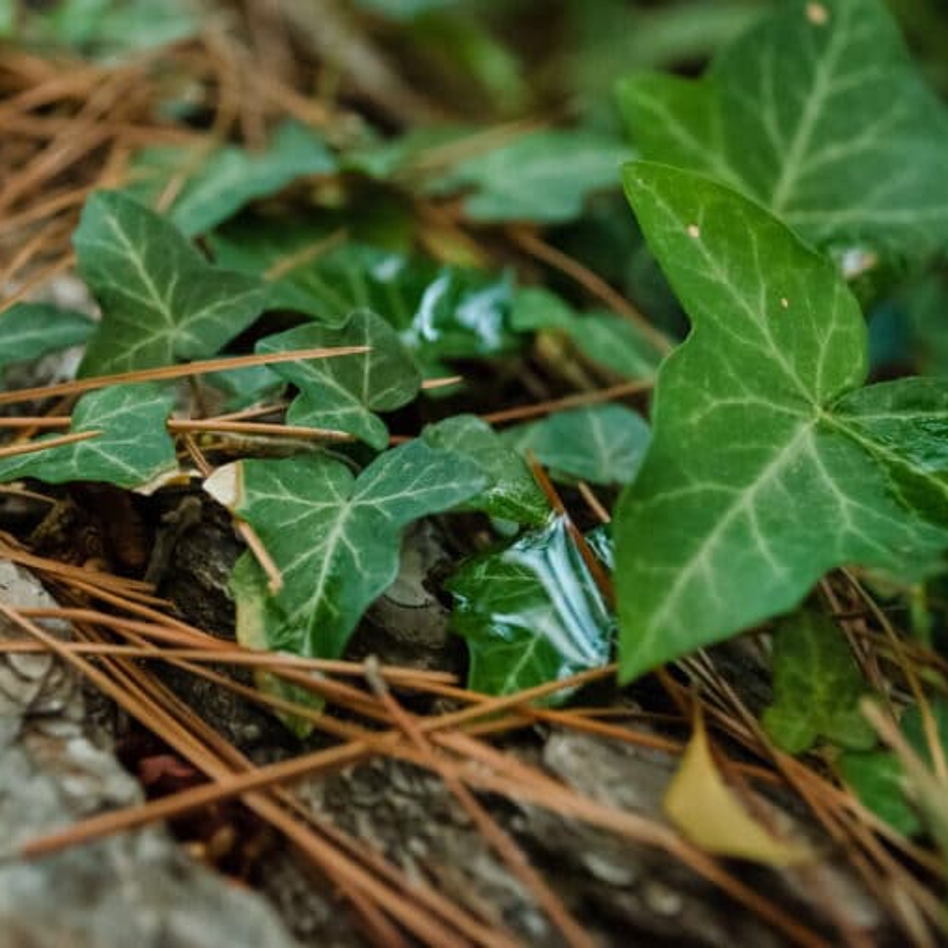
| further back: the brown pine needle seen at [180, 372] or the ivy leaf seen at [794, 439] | The brown pine needle |
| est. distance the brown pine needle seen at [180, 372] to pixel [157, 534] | 2.8 centimeters |
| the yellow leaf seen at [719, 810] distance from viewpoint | 14.9 centimeters |
